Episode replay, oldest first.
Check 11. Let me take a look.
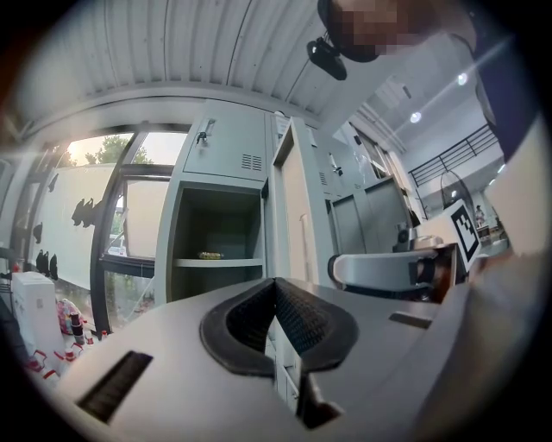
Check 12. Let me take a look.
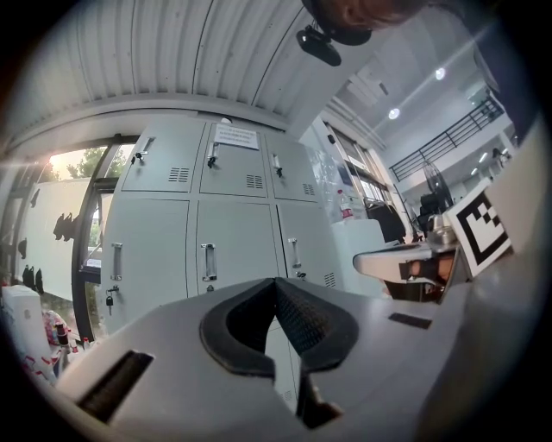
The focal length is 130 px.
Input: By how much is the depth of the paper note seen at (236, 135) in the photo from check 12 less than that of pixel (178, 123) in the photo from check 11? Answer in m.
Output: 0.528 m
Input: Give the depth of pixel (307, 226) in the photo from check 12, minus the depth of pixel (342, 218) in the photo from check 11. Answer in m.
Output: 0.090 m
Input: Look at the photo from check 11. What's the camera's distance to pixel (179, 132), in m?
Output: ~1.139 m
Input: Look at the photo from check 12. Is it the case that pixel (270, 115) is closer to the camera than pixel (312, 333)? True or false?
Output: false
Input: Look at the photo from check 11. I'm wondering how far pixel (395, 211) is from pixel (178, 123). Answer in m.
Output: ~1.964 m
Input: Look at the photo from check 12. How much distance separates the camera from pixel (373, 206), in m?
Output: ~1.756 m
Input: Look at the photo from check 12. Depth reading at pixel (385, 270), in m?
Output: ~0.113 m
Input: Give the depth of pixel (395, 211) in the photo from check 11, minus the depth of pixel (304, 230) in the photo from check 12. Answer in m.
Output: -0.229 m
